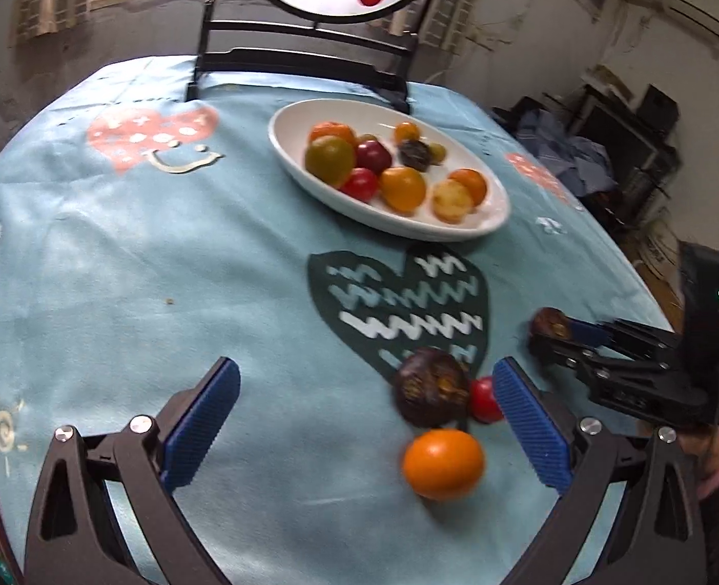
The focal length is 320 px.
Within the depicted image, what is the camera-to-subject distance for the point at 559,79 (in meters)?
1.069

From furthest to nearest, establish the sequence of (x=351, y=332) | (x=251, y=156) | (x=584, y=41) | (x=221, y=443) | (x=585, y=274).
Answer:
1. (x=584, y=41)
2. (x=585, y=274)
3. (x=251, y=156)
4. (x=351, y=332)
5. (x=221, y=443)

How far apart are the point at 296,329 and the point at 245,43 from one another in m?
1.068

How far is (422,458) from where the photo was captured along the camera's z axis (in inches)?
4.89

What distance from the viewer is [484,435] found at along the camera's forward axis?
0.166 meters

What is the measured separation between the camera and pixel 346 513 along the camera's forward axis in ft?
0.402

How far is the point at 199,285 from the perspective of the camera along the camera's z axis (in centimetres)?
17.4

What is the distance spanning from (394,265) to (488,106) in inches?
55.08

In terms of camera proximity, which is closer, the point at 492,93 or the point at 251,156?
the point at 251,156

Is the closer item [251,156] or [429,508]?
[429,508]

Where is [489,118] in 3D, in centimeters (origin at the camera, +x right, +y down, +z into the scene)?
(30.1, -39.6, 60.2)

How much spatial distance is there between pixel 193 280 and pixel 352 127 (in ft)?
0.921

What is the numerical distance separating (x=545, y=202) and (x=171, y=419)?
490 mm

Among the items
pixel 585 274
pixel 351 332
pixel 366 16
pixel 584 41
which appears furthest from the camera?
pixel 584 41

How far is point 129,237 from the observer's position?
6.81 inches

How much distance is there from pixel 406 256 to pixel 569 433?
186 mm

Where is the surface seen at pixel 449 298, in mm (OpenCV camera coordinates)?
(67, 5, 231)

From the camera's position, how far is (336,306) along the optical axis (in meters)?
0.194

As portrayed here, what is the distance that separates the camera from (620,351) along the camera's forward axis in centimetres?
18.9

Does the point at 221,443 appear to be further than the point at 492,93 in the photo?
No

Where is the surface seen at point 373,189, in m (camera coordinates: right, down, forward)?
(0.012, -0.083, 0.246)

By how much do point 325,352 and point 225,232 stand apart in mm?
108

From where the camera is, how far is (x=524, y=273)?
27.7 cm
